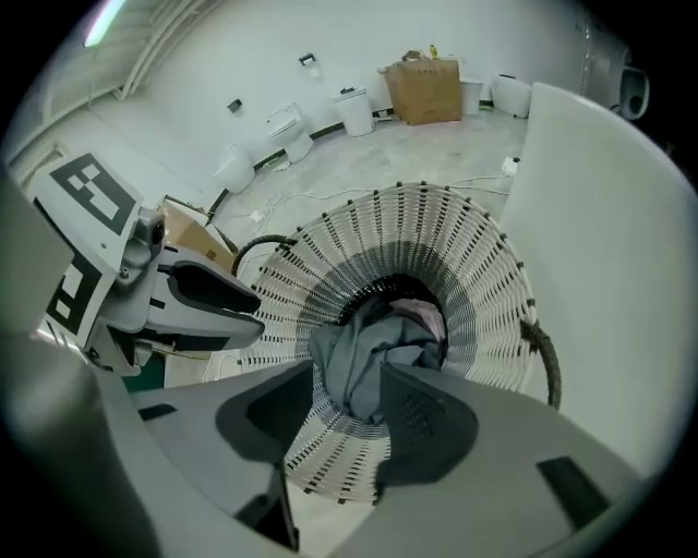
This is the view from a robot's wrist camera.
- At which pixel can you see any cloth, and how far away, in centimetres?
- (x=364, y=352), 30.7 centimeters
